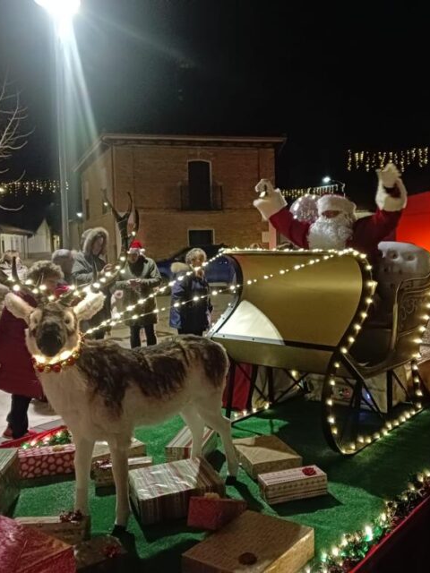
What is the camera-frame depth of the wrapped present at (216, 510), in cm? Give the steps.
Edge pixels: (188, 509), (245, 509)
Physical size across the view ≈ 33.2 cm
Apparent size = 245 − 188 = 57 px
Focal length ≈ 560 px
Depth = focal length × physical size / apparent size = 560 × 33.2 / 57 = 326.2 cm
